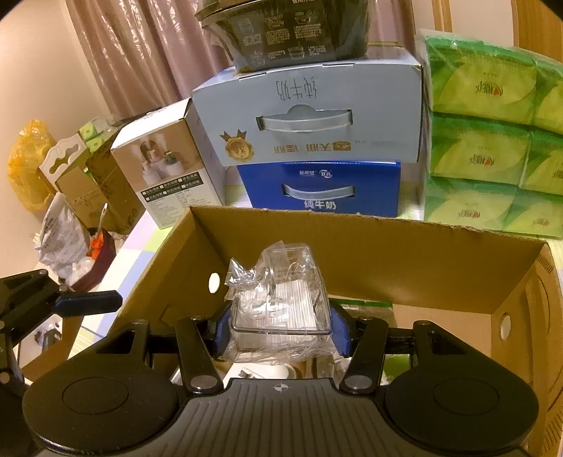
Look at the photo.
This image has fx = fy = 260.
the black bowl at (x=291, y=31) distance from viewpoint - 21.9 centimeters
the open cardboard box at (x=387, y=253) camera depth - 21.3 centimeters
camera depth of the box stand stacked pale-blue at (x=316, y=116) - 28.5 centimeters
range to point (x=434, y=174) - 27.7 centimeters
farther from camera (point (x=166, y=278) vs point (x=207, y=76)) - point (x=207, y=76)
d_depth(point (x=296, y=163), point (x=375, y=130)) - 7.2 centimeters
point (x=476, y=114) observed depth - 20.2 centimeters
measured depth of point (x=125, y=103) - 140.7 centimeters
